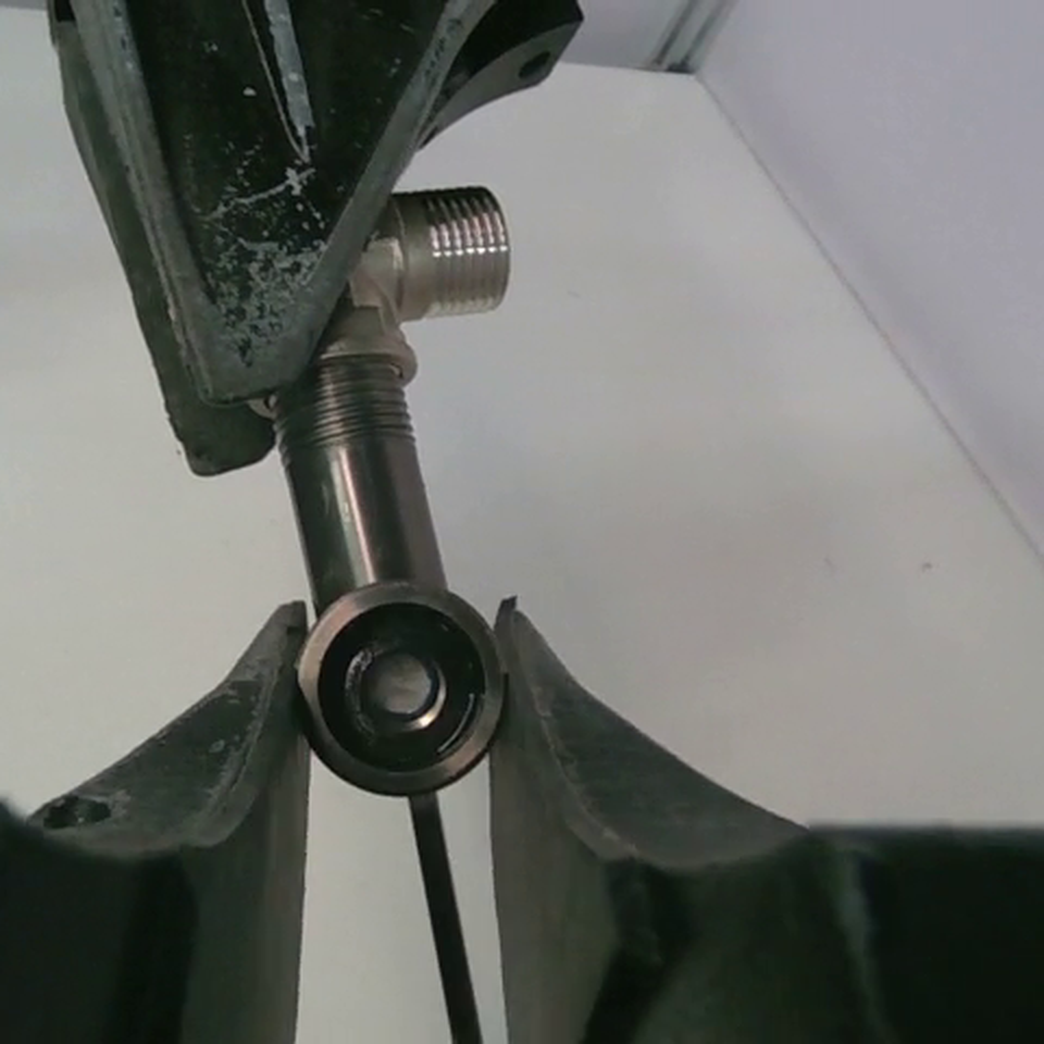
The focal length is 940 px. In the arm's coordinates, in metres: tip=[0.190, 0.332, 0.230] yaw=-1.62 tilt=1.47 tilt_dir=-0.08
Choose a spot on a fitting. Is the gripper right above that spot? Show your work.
Fitting: pixel (444, 251)
Where the gripper would land: (406, 628)
Error right in the picture ≈ -0.007 m (as if seen from straight overhead; perspective puts the point's pixel right of the landing spot)
Error up in the picture ≈ 0.041 m
Picture right, in the arm's axes = (cos(yaw), sin(yaw)) = (cos(-1.62), sin(-1.62)) = (-0.049, -0.999)
Picture up, in the arm's axes = (-sin(yaw), cos(yaw)) = (0.999, -0.049)
Move = error right · picture right + error up · picture up = -0.007 · (-0.049, -0.999) + 0.041 · (0.999, -0.049) = (0.041, 0.005) m
New position = tip + move = (0.190, 0.332) + (0.041, 0.005) = (0.231, 0.337) m
Distance to move = √(0.041² + 0.005²) = 0.041 m
Lined up (within 0.02 m)? 0.041 ≥ 0.02, so no
